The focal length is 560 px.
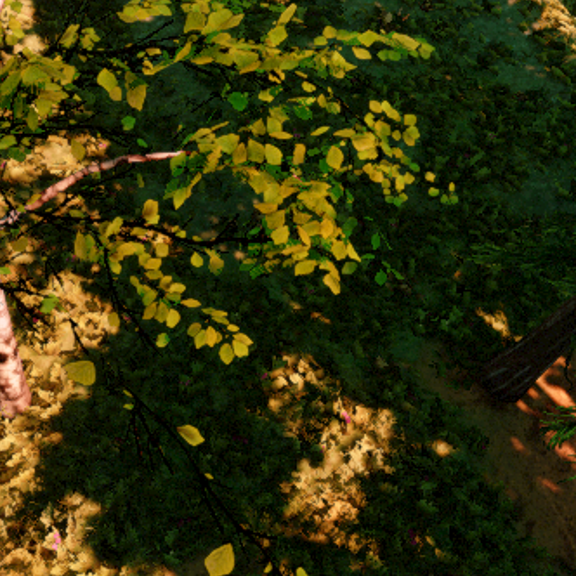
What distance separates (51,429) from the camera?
7.12 meters

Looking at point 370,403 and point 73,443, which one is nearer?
point 73,443

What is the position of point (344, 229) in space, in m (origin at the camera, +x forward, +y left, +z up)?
(4.74, -0.45, 0.49)

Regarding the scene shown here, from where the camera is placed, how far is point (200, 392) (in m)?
7.83

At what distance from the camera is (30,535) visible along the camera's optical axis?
6.28m

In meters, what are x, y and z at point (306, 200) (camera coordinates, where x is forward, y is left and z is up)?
(4.65, -0.13, 0.73)

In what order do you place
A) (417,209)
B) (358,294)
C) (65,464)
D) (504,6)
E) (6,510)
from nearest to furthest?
1. (6,510)
2. (65,464)
3. (358,294)
4. (417,209)
5. (504,6)

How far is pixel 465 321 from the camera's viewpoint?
926 cm

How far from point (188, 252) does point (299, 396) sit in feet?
10.1

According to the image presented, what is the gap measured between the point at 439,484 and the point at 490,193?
5.87 meters

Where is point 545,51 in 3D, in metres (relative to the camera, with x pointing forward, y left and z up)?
(13.13, -5.73, 5.34)

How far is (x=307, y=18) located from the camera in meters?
12.1

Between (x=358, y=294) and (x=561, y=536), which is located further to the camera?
(x=358, y=294)

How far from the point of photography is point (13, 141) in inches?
104

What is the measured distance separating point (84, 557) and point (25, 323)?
336cm

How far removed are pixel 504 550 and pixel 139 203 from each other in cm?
754

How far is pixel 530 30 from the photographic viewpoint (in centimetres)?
1340

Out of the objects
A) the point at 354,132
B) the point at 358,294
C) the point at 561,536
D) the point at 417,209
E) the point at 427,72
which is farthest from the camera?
the point at 427,72

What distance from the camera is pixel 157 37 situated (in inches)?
457

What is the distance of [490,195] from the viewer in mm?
11020

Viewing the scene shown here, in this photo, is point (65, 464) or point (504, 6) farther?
point (504, 6)

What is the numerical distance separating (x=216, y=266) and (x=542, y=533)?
611 cm

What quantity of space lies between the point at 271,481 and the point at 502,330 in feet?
15.7
